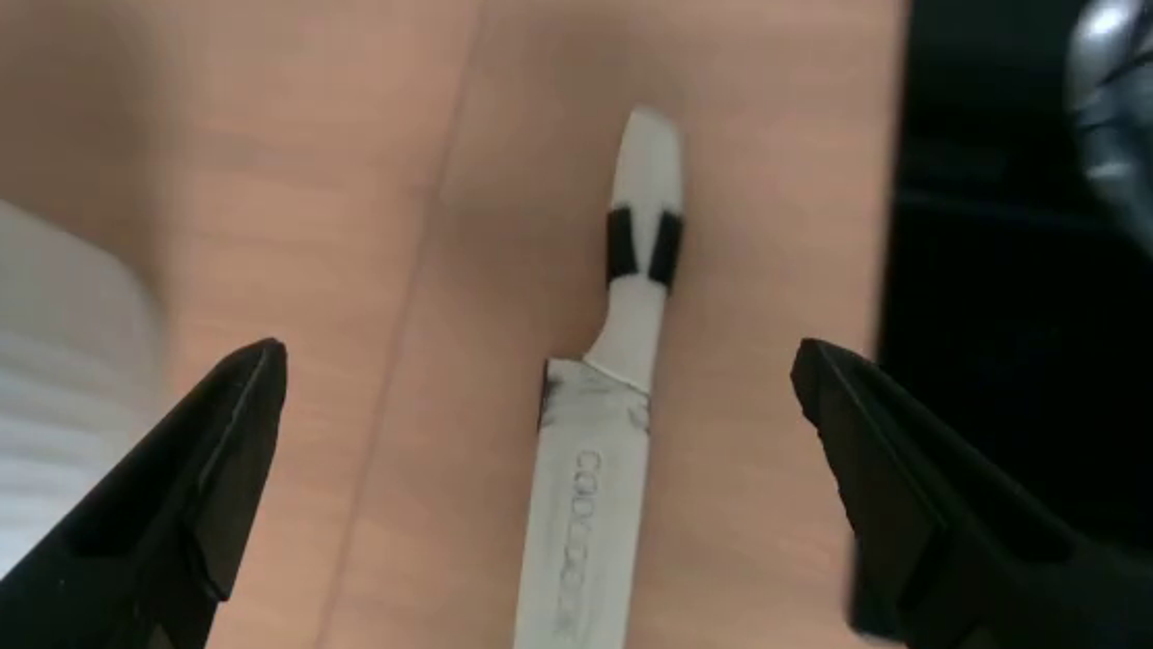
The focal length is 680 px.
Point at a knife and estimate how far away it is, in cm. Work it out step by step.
Position in the image: (587, 494)
Edge pixels: (541, 413), (648, 428)
Span in the image = sqrt((648 - 541)**2 + (428 - 413)**2) = 108 px
Real span ~ 4.4 cm
Depth = focal length * real span / span in the image = 680 * 4.4 / 108 = 27.7 cm
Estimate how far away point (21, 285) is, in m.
0.239
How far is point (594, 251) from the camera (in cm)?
31.1
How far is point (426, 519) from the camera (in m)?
0.283
